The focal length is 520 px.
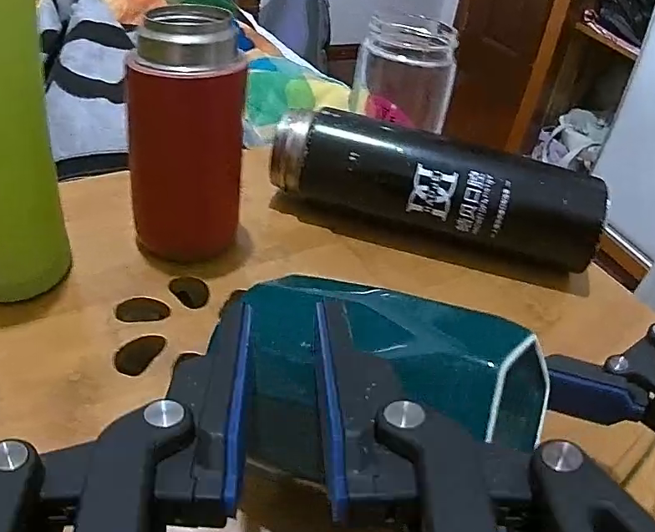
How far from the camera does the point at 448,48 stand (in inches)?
12.34

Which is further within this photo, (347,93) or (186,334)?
(347,93)

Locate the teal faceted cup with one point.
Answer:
[402, 363]

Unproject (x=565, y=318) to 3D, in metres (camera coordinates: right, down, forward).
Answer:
(0.143, 0.035, 0.286)

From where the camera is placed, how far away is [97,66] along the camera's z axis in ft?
1.578

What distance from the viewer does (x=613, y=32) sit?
132.2 cm

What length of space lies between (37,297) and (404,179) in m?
0.211

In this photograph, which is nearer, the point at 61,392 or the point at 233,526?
the point at 233,526

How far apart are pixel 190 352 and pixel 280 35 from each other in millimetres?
1746

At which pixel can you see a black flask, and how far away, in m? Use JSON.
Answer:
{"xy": [436, 199], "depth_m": 0.288}

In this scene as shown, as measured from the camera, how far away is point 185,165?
0.234 m

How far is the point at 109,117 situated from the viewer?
0.436m

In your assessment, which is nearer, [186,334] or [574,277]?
[186,334]

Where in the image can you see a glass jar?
[407,73]

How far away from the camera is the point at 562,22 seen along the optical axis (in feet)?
4.228

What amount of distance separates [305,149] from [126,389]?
168 millimetres

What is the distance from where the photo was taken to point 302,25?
170.5 cm

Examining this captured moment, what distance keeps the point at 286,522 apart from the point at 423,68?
0.898 feet

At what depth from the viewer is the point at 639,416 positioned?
14.2cm

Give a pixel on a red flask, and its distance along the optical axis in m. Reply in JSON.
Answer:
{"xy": [186, 140], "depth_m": 0.225}

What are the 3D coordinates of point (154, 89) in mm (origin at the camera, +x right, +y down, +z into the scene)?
(-76, -76, 207)
